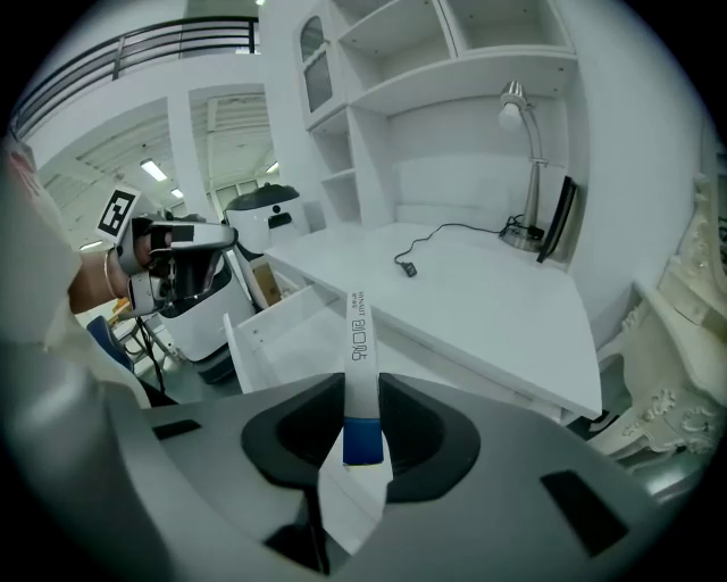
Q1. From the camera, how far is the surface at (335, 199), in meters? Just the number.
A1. 0.846

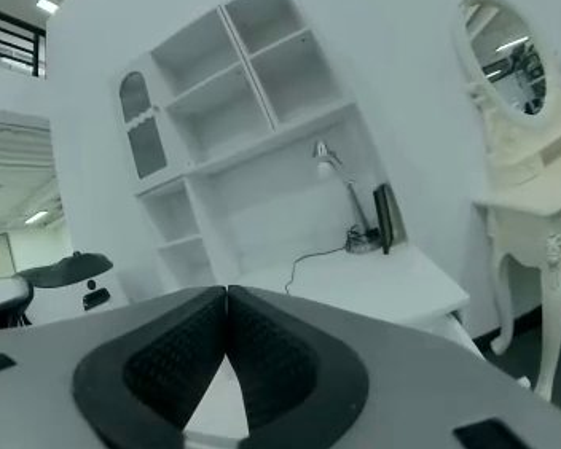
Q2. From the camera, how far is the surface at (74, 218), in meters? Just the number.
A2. 1.452

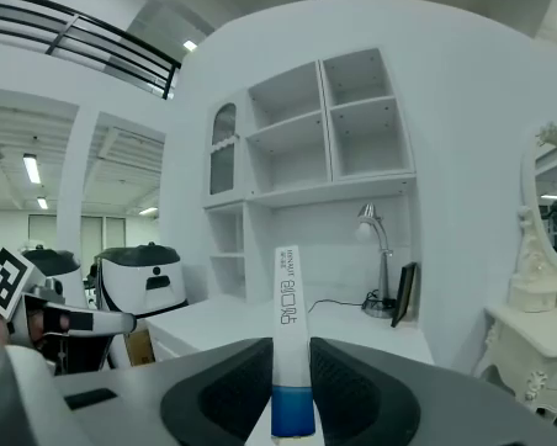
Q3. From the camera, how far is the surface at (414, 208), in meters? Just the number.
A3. 0.586

